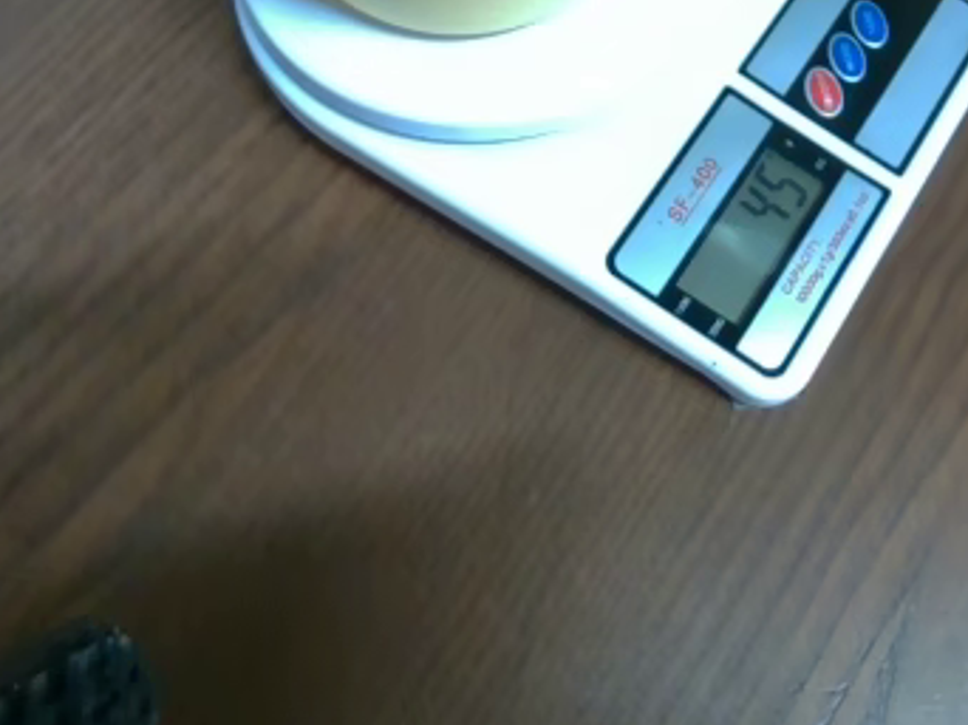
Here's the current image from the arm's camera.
How do I get the scale at <683, 140> to the location of the display at <779, 193>? Answer in camera directions: left/right, up/down, forward/back.
right 26 mm, down 15 mm, back 1 mm

Is the display narrow enough to be grasped by fingers that can open only to 9 mm?
no

